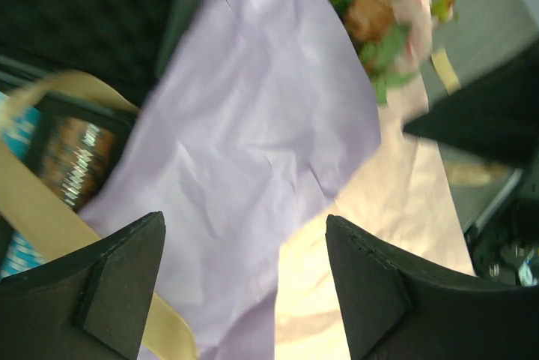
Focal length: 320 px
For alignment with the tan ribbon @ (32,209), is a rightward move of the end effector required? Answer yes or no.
no
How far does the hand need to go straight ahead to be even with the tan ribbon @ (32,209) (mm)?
20 millimeters or so.
